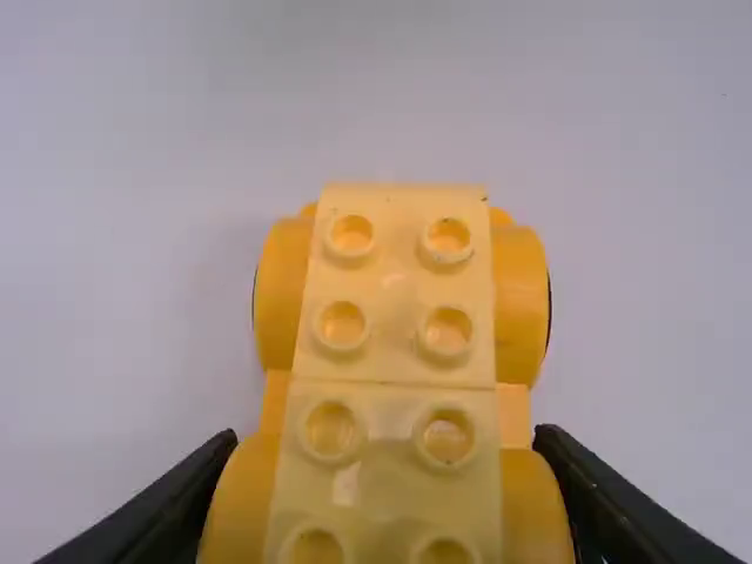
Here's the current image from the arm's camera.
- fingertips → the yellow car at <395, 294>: 3.8 cm
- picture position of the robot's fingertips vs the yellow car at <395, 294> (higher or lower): lower
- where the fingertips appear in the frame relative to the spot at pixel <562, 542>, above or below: above
